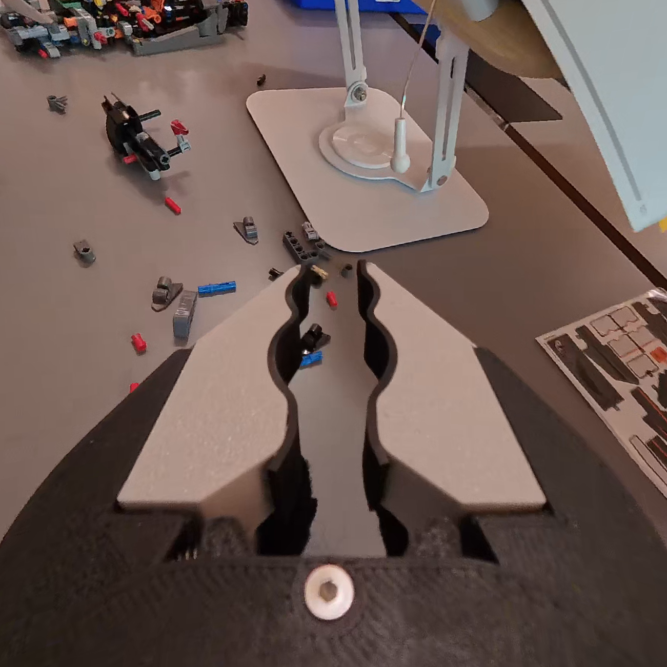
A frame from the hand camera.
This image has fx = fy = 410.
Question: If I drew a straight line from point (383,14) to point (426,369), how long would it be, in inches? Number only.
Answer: 27.1

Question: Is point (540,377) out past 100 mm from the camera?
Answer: yes

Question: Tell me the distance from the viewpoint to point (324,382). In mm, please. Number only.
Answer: 250

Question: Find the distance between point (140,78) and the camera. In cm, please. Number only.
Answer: 38.0

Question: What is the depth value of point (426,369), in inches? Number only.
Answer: 3.5

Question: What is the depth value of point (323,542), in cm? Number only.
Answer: 20.5

